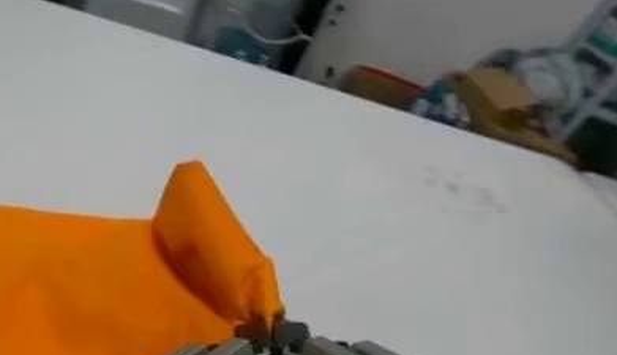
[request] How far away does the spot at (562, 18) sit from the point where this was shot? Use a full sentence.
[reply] From where the picture was taken, the spot at (562, 18) is about 2.448 m away.
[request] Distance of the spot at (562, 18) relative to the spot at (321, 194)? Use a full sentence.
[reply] The Euclidean distance from the spot at (321, 194) to the spot at (562, 18) measures 2.383 m.
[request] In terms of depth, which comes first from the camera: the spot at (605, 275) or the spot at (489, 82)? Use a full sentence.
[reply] For the spot at (605, 275) versus the spot at (489, 82), closer to the camera is the spot at (605, 275).
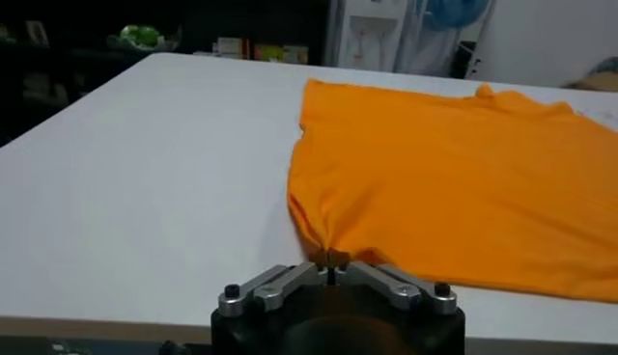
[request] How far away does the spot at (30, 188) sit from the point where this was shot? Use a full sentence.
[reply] From where the picture was taken, the spot at (30, 188) is about 0.295 m away.
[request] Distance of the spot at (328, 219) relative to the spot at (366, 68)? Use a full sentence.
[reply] The Euclidean distance from the spot at (366, 68) to the spot at (328, 219) measures 1.543 m.
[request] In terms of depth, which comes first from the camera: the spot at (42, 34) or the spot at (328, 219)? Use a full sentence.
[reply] For the spot at (42, 34) versus the spot at (328, 219), closer to the camera is the spot at (328, 219).
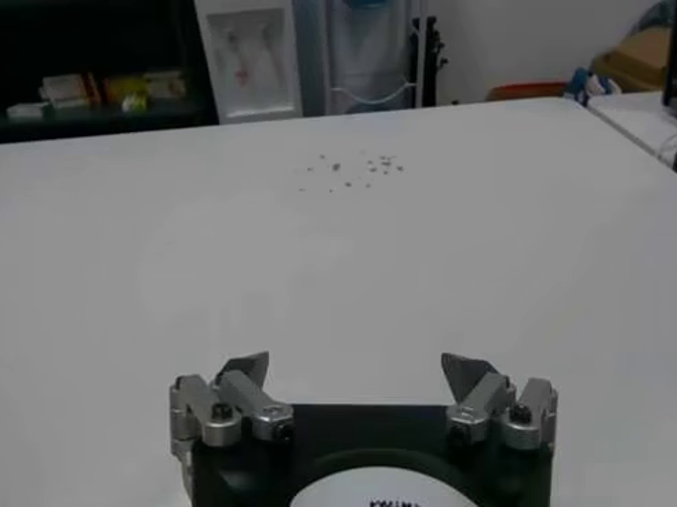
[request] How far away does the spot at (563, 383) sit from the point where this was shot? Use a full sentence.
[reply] From where the picture was taken, the spot at (563, 383) is about 0.267 m away.
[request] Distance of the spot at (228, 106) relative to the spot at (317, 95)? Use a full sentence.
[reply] The Euclidean distance from the spot at (317, 95) to the spot at (228, 106) measures 0.460 m.
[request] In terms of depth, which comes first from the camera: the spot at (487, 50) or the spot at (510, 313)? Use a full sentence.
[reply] For the spot at (487, 50) versus the spot at (510, 313), closer to the camera is the spot at (510, 313).
